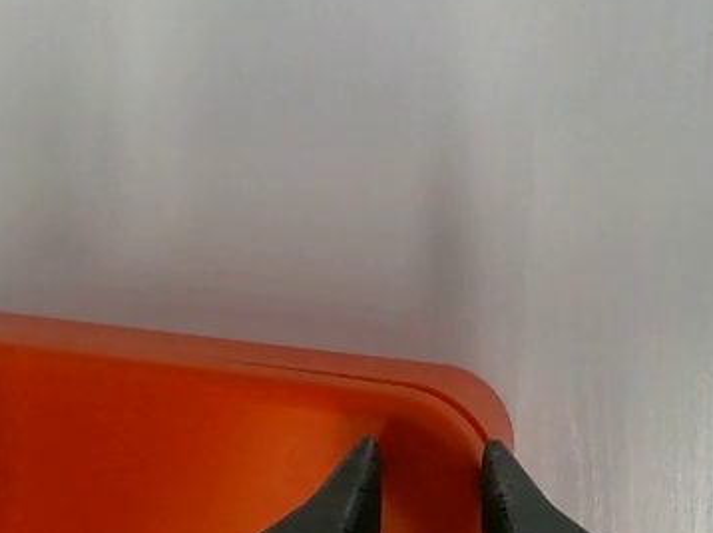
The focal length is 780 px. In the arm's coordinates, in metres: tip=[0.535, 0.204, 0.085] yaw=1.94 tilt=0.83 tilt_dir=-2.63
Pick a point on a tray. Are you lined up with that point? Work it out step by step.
Tray: pixel (46, 452)
Going straight down, the gripper lands at: (430, 463)
Gap right in the picture ≈ -0.080 m
Gap up in the picture ≈ 0.000 m
Picture right, in the arm's axes = (cos(yaw), sin(yaw)) = (cos(1.94), sin(1.94)) = (-0.361, 0.933)
Picture up, in the arm's axes = (-sin(yaw), cos(yaw)) = (-0.933, -0.361)
Move = gap right · picture right + gap up · picture up = -0.080 · (-0.361, 0.933) + 0.000 · (-0.933, -0.361) = (0.029, -0.075) m
Goal = tip + move = (0.535, 0.204) + (0.029, -0.075) = (0.564, 0.129) m
Distance to move = √(0.029² + (-0.075)²) = 0.080 m
Lined up (within 0.02 m)? 0.080 ≥ 0.02, so no
